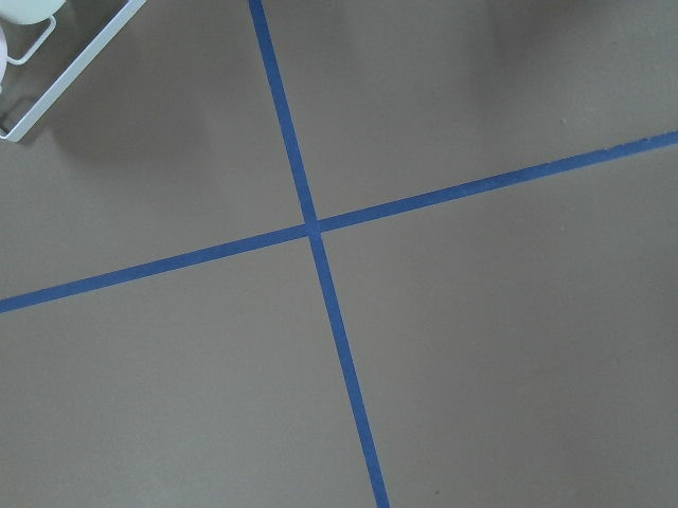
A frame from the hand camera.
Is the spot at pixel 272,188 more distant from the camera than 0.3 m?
yes
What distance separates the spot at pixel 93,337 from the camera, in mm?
Somewhere near 380 mm.
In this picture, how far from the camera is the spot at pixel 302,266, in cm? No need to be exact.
It's 38 cm away.
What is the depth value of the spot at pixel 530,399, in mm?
Its depth is about 386 mm.
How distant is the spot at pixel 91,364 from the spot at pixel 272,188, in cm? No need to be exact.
About 20 cm.
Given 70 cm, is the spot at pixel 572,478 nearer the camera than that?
yes
